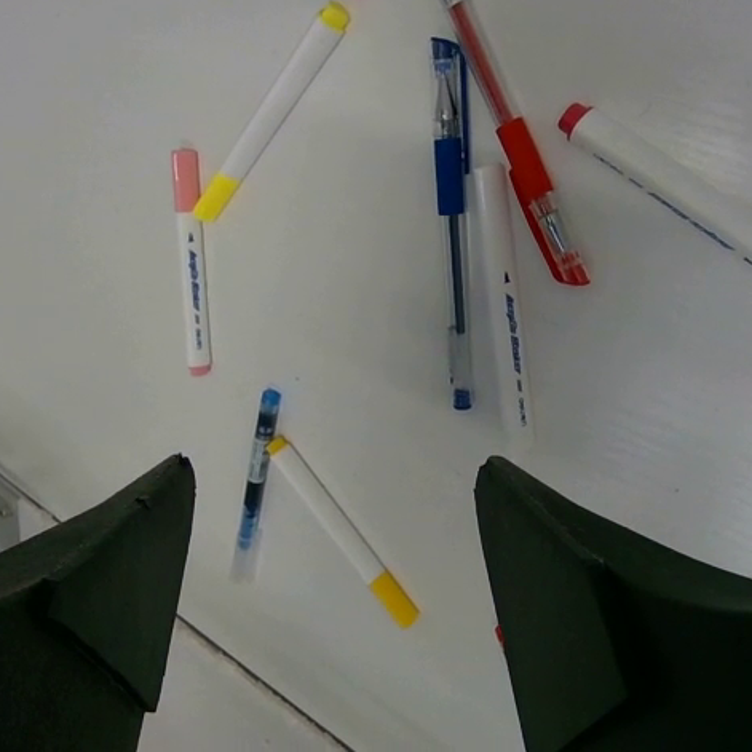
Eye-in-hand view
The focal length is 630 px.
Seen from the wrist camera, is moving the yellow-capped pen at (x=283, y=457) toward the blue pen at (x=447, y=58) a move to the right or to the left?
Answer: right
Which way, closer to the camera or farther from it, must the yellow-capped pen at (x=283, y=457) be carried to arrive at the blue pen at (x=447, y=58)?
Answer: closer
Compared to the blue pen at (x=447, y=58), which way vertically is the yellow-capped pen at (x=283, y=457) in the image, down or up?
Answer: down
